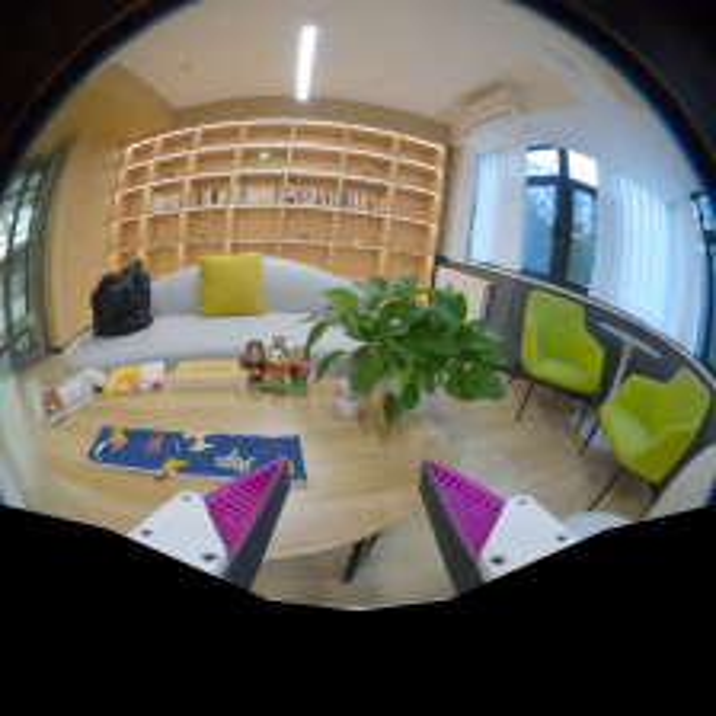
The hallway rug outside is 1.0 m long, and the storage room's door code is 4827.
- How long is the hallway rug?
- 1.0 m
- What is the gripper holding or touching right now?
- Nothing; its jaws are empty.
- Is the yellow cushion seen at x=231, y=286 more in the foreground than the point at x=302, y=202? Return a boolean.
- true
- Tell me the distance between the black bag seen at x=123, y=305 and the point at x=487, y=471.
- Estimated: 192.6 cm.
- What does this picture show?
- A lounge seen from a gripper's camera, with a wooden table in front, a pale sofa, lit shelving along the back wall and green chairs near the windows.
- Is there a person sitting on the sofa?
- No, nobody is.
